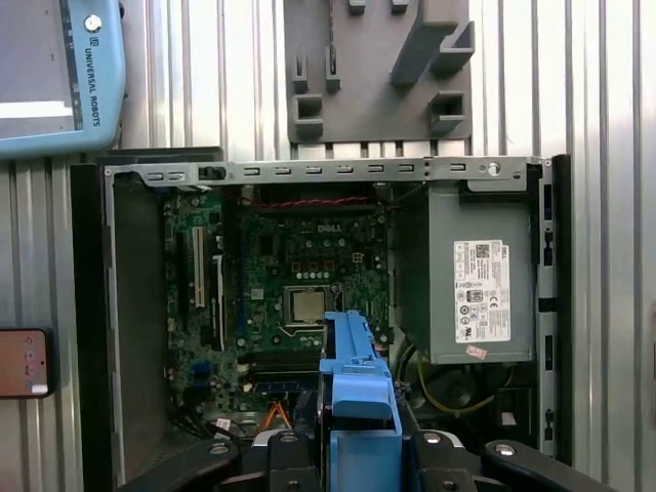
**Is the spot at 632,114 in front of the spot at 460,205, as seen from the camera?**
No.

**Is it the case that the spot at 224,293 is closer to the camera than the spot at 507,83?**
Yes.

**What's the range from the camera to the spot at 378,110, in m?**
0.452

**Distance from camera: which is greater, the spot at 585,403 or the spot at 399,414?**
spot at 585,403

